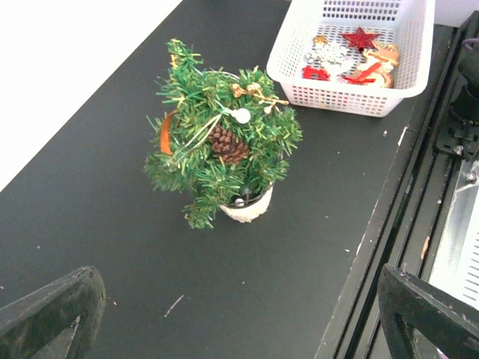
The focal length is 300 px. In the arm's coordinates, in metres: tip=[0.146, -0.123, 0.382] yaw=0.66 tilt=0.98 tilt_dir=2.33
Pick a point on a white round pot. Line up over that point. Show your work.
White round pot: at (247, 209)
Where the gripper would land: (283, 336)
Gap right in the picture ≈ -0.041 m
Gap up in the picture ≈ 0.167 m
Picture right, in the arm's axes = (cos(yaw), sin(yaw)) = (cos(0.66), sin(0.66)) = (0.790, 0.613)
Picture up, in the arm's axes = (-sin(yaw), cos(yaw)) = (-0.613, 0.790)
Move = gap right × picture right + gap up × picture up = -0.041 × (0.790, 0.613) + 0.167 × (-0.613, 0.790) = (-0.135, 0.107) m
Target = tip + move = (0.146, -0.123) + (-0.135, 0.107) = (0.011, -0.016) m
Length of the move = √((-0.135)² + 0.107²) = 0.172 m
Lined up to begin with (within 0.02 m)? 0.172 ≥ 0.02, so no
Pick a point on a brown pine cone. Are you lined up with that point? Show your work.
Brown pine cone: at (227, 143)
Where the gripper would land: (283, 336)
Gap right in the picture ≈ -0.041 m
Gap up in the picture ≈ 0.175 m
Picture right, in the arm's axes = (cos(yaw), sin(yaw)) = (cos(0.66), sin(0.66)) = (0.790, 0.613)
Picture up, in the arm's axes = (-sin(yaw), cos(yaw)) = (-0.613, 0.790)
Move = gap right × picture right + gap up × picture up = -0.041 × (0.790, 0.613) + 0.175 × (-0.613, 0.790) = (-0.140, 0.113) m
Target = tip + move = (0.146, -0.123) + (-0.140, 0.113) = (0.006, -0.010) m
Length of the move = √((-0.140)² + 0.113²) = 0.180 m
Lined up (within 0.02 m)? 0.180 ≥ 0.02, so no
